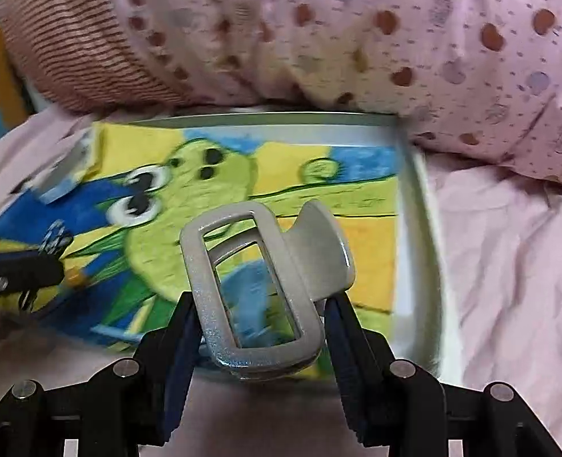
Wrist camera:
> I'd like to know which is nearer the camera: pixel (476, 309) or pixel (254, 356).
pixel (254, 356)
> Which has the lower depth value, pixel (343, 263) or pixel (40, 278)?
pixel (343, 263)
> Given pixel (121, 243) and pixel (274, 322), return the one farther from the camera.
pixel (121, 243)
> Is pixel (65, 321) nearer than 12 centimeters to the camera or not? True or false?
false
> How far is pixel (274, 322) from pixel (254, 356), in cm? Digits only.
8.1
